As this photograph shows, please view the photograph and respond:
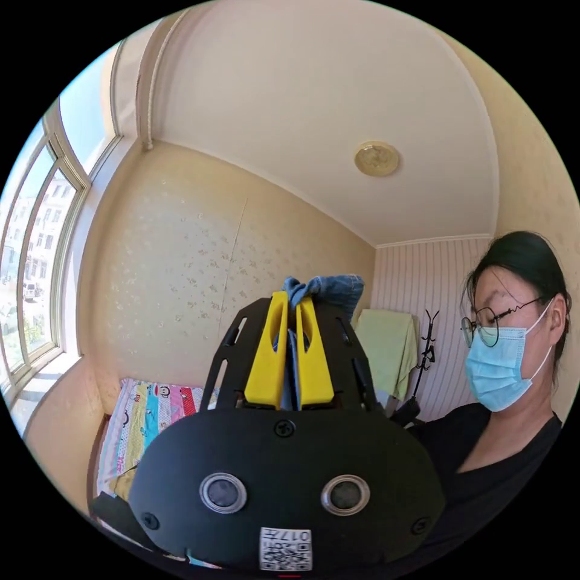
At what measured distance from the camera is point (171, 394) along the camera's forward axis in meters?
1.057

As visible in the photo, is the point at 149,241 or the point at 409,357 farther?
the point at 409,357

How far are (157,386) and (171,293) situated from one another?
0.839 m

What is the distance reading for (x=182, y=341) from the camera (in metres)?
1.278

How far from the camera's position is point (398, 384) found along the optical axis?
1.744 m

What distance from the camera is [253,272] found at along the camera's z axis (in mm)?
1654

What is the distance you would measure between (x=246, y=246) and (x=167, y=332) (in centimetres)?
109.8

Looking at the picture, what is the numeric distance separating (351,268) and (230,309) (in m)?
1.736

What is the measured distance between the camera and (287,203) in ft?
6.113

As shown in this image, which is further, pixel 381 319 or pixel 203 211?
pixel 381 319

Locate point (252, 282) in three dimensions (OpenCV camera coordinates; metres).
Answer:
(-0.410, -0.139, 1.645)

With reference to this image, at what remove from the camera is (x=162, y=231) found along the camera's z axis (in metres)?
1.190

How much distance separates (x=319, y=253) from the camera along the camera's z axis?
2070 millimetres

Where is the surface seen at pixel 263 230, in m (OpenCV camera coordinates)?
(-0.318, -0.700, 1.710)

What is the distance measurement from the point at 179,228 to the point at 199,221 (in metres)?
0.207

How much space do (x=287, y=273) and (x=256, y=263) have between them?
342 millimetres

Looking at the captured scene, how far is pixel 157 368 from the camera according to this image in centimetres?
112.2

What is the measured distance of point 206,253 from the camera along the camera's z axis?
1418mm

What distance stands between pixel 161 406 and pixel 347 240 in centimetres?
281.3

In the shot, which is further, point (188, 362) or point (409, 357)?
point (409, 357)

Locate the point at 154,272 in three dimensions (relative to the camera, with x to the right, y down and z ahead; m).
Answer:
(-1.200, -0.204, 1.163)
